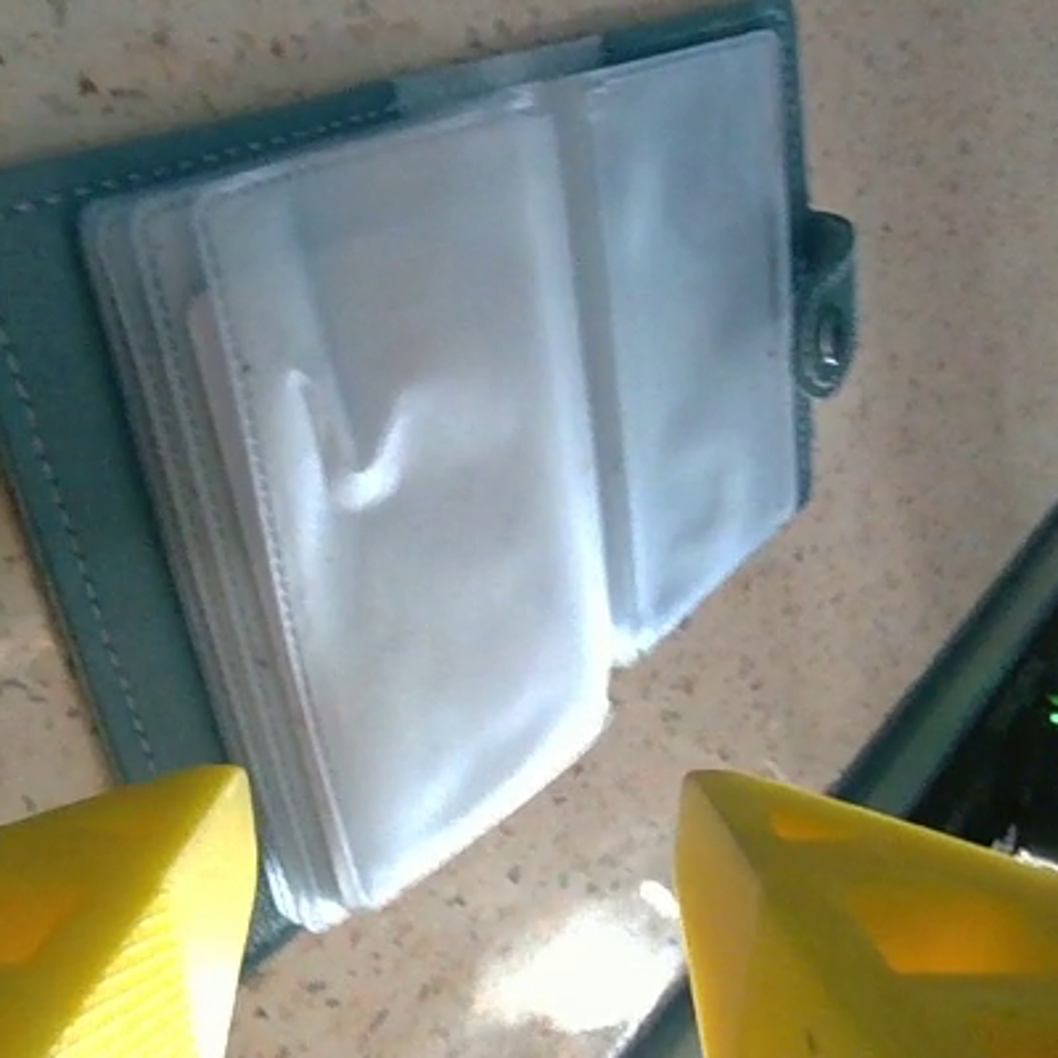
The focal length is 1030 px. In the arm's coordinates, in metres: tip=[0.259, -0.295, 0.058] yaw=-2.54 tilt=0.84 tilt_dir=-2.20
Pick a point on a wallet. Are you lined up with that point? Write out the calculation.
Wallet: at (40, 445)
Spot straight below the gripper: (250, 704)
Gap right in the picture ≈ -0.017 m
Gap up in the picture ≈ 0.031 m
Picture right, in the arm's axes = (cos(yaw), sin(yaw)) = (cos(-2.54), sin(-2.54)) = (-0.824, -0.566)
Picture up, in the arm's axes = (-sin(yaw), cos(yaw)) = (0.566, -0.824)
Move = gap right * picture right + gap up * picture up = -0.017 * (-0.824, -0.566) + 0.031 * (0.566, -0.824) = (0.032, -0.016) m
New position = tip + move = (0.259, -0.295) + (0.032, -0.016) = (0.291, -0.311) m
Length of the move = sqrt(0.032^2 + (-0.016)^2) = 0.036 m
Lined up (within 0.02 m)? 0.036 >= 0.02, so no
